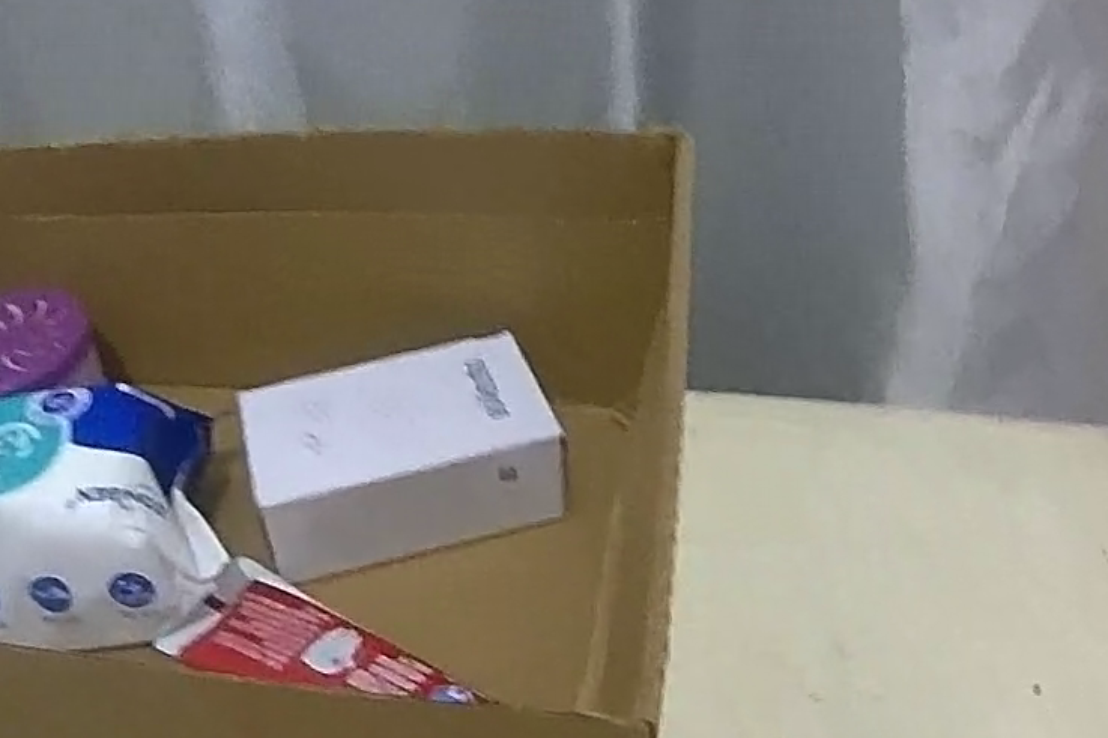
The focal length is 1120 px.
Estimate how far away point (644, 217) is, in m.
0.345
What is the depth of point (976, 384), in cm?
46.2
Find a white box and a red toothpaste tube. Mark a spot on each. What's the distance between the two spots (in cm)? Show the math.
White box: pixel (430, 447), depth ≈ 34.1 cm
Red toothpaste tube: pixel (263, 630), depth ≈ 32.7 cm
Offset in the image plane ≈ 7.3 cm
Depth offset = 34.1 - 32.7 = 1.4 cm
Total distance = sqrt(offset in the image plane^2 + depth offset^2) = sqrt(7.3^2 + 1.4^2) = 7.4 cm
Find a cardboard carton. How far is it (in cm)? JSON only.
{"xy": [221, 263], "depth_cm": 39.5}
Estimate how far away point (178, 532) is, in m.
0.321
